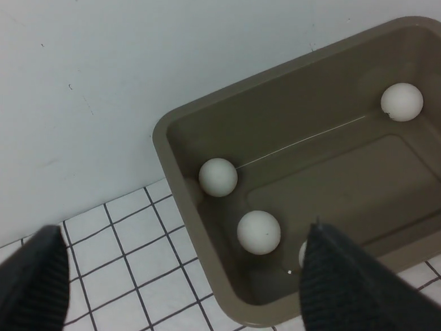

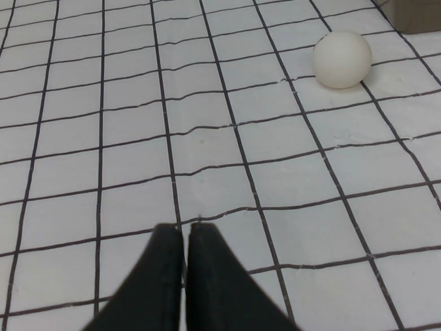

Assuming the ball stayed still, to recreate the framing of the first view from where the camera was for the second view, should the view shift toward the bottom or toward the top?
toward the top

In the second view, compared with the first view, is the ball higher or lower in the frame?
higher

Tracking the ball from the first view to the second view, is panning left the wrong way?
yes

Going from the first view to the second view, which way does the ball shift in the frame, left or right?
right

